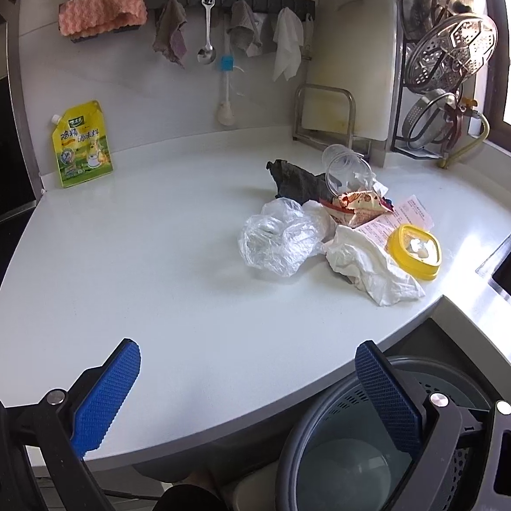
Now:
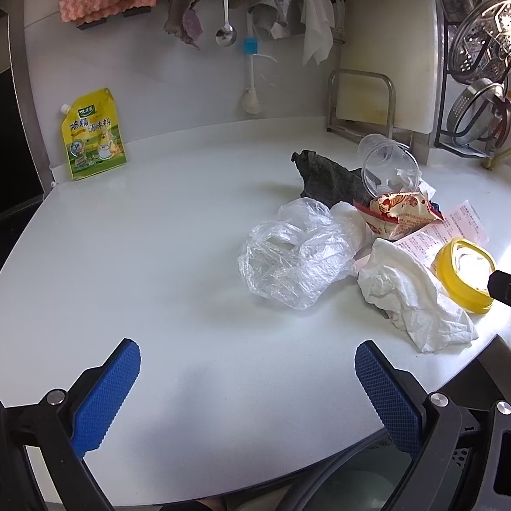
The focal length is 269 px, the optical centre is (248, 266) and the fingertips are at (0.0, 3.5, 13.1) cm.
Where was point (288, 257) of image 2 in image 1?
[275, 239]
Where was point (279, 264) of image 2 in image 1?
[268, 244]
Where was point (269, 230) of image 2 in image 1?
[259, 221]
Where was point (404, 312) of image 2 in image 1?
[363, 277]
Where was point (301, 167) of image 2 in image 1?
[275, 173]
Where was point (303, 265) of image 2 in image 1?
[286, 245]
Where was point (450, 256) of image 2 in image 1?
[399, 237]
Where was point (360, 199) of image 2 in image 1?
[324, 197]
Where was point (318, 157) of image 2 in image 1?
[289, 165]
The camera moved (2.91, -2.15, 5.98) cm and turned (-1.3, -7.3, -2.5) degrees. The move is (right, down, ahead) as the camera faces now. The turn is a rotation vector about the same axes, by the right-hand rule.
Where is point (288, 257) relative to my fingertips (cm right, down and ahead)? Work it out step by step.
In image 1: (275, 239)
Lens distortion: small
With the camera's turn undone = (275, 239) rotated by (1.3, 7.3, 2.5) degrees = (312, 234)
Parallax in x = 312 - 288 = 24 px
Pixels from centre = 312 - 248 = 64 px
Depth = (focal length * move right - pixels from centre * move ahead) / parallax = (269 * 2.91 - 64 * 5.98) / 24 = (782.79 - 382.72) / 24 = 400.07 / 24 = 16.7 cm
Right of the camera = (x - centre x) * depth / focal length = (288 - 248) * 16.7 / 269 = 2.5 cm
Down from the camera = (y - centre y) * depth / focal length = (257 - 266) * 16.7 / 269 = -0.6 cm
From the fingertips = (right, down, depth) - fingertips = (2.5, -0.6, 16.7) - (0.0, 3.5, 13.1) = (2.5, -4.1, 3.6) cm
Would the fingertips close on that exact spot? no
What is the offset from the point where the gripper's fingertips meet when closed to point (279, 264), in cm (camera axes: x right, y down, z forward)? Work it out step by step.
In image 1: (268, 244)
Lens distortion: small
With the camera's turn undone = (268, 244) rotated by (1.3, 7.3, 2.5) degrees = (304, 239)
Parallax in x = 304 - 279 = 25 px
Pixels from centre = 304 - 248 = 56 px
Depth = (focal length * move right - pixels from centre * move ahead) / parallax = (269 * 2.91 - 56 * 5.98) / 25 = (782.79 - 334.88) / 25 = 447.91 / 25 = 17.9 cm
Right of the camera = (x - centre x) * depth / focal length = (279 - 248) * 17.9 / 269 = 2.1 cm
Down from the camera = (y - centre y) * depth / focal length = (264 - 266) * 17.9 / 269 = -0.1 cm
From the fingertips = (right, down, depth) - fingertips = (2.1, -0.1, 17.9) - (0.0, 3.5, 13.1) = (2.1, -3.6, 4.8) cm
Would the fingertips close on that exact spot? no
